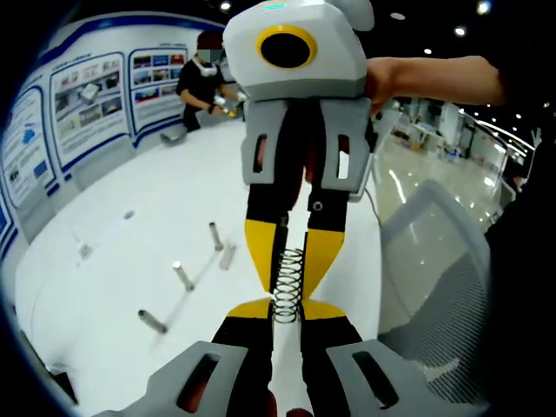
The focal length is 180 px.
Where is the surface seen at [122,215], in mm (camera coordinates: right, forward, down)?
(-437, 371, 6)

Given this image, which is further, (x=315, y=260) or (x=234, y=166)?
(x=234, y=166)

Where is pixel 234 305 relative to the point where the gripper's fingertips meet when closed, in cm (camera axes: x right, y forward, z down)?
(-6.9, 11.3, 7.0)

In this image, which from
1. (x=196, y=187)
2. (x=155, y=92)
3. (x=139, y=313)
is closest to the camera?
(x=139, y=313)

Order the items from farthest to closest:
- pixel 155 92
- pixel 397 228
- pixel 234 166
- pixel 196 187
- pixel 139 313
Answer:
pixel 155 92 → pixel 234 166 → pixel 196 187 → pixel 397 228 → pixel 139 313

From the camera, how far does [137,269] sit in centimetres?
25.1

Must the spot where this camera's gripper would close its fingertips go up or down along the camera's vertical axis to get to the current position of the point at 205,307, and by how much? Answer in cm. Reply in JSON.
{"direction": "down", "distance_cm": 7.4}

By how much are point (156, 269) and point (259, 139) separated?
291mm

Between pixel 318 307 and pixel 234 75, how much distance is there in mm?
139

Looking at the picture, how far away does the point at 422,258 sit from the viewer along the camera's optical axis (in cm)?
25.3

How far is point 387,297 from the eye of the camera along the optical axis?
254 mm

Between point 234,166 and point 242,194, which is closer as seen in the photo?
point 242,194

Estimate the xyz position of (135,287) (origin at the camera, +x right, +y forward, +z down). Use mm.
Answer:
(-246, 221, 127)

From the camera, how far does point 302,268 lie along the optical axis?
0.102 meters

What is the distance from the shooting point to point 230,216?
385 mm

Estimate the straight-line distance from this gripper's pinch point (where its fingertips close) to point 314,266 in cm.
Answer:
3.7

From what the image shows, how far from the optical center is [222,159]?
65.5 cm

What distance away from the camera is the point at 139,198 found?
43.6 cm

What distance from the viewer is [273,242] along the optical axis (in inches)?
4.06

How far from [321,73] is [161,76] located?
8.501 ft

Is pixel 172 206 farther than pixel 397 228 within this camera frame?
Yes

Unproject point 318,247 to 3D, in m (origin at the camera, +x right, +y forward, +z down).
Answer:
(0.020, 0.096, 0.018)

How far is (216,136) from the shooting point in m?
0.961

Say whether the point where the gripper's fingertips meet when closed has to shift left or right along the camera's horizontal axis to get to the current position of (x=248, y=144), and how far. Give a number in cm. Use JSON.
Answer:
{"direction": "left", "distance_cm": 2.5}

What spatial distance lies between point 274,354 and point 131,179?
75.8cm

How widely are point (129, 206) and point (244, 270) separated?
41.7 centimetres

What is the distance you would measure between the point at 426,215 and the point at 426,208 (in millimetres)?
12
